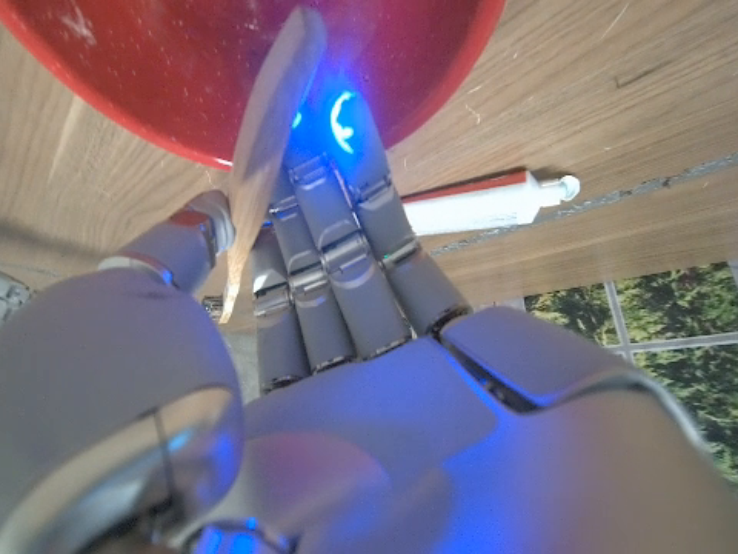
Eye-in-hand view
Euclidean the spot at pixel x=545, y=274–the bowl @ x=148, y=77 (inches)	20.1
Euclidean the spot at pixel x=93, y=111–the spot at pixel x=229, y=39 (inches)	4.9
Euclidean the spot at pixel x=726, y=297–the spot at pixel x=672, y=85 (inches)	15.0
